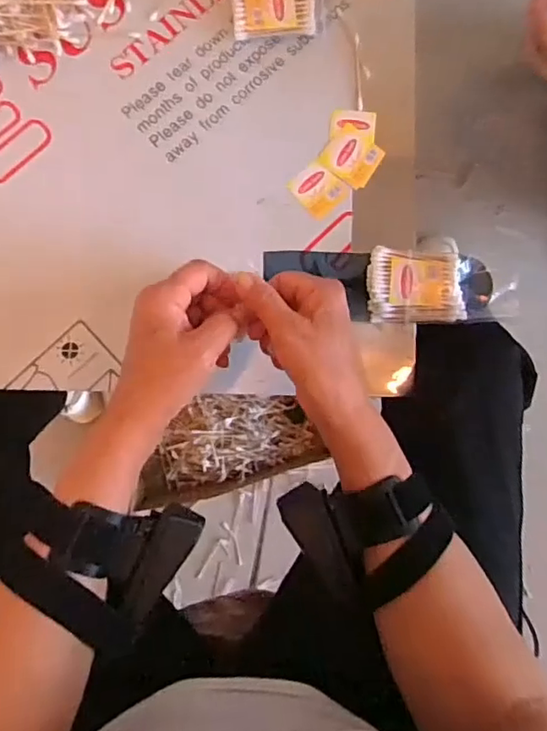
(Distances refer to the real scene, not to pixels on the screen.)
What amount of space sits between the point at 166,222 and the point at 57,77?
162 millimetres

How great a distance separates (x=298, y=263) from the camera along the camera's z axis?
0.476 meters

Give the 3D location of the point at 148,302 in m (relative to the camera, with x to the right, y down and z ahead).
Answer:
(-0.080, -0.044, 0.366)

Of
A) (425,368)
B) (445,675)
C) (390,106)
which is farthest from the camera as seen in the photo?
(425,368)

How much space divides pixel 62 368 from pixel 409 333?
0.296m

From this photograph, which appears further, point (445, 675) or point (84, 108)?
point (84, 108)

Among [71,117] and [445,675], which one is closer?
[445,675]

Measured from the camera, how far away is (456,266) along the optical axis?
452 mm

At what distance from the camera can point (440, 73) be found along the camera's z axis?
1.127m

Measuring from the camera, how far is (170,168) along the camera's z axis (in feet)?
1.573

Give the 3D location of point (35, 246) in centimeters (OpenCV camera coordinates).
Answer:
(-21.0, -11.0, 50.0)

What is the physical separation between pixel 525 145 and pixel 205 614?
99.9cm

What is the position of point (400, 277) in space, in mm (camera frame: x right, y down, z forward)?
(108, -77, 456)

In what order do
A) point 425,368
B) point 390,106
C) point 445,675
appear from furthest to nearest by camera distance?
point 425,368, point 390,106, point 445,675

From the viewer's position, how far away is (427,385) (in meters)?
0.508

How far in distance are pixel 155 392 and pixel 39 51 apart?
34.2 centimetres

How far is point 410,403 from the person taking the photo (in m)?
0.520

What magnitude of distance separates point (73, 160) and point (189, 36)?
15.4 cm

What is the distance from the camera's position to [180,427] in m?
0.909

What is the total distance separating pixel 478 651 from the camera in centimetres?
35.5

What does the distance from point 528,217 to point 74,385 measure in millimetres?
1003

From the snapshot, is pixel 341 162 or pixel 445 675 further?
pixel 341 162

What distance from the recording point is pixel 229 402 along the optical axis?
89.7 cm
